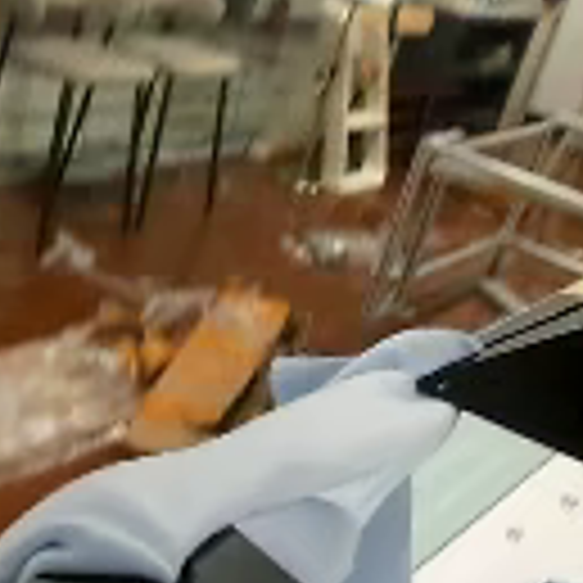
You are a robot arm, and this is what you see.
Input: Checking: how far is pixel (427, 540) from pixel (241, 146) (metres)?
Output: about 2.80 m
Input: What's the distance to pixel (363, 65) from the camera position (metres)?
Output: about 4.17 m
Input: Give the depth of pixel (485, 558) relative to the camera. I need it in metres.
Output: about 1.39 m
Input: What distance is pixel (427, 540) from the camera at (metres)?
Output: about 1.40 m
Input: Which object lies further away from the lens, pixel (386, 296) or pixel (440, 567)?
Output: pixel (386, 296)
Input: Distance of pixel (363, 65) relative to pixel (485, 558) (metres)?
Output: about 3.02 m
